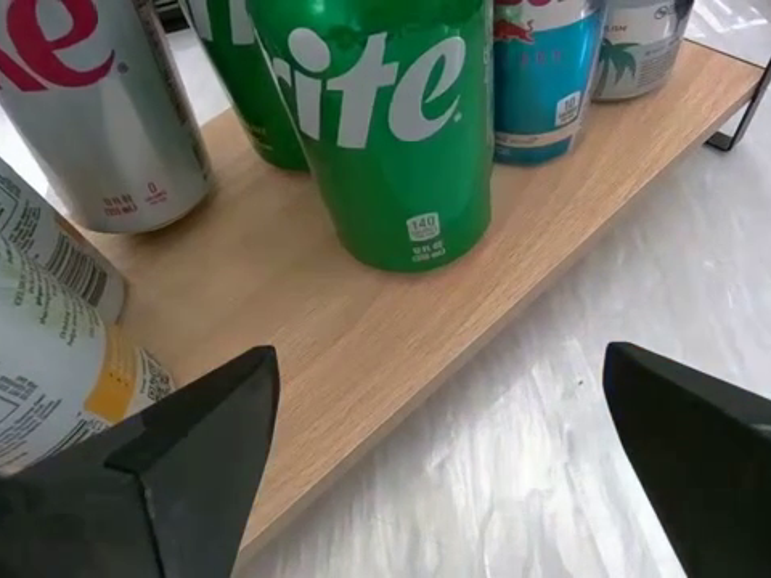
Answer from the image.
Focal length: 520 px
Q: Which way should the Diet Coke can located at [69, 56] slide to reach the farther side edge of the photo, right or left?
A: Right
Q: To start with the leftmost of the two items in the image, which should the arm pick up, the green can located at [381, 61] or the Diet Coke can located at [69, 56]?
A: The Diet Coke can
Q: With the origin at the green can located at [381, 61] and x increasing to the right in the image, is the blue can located at [548, 31]'s x coordinate negative or positive?
A: Positive
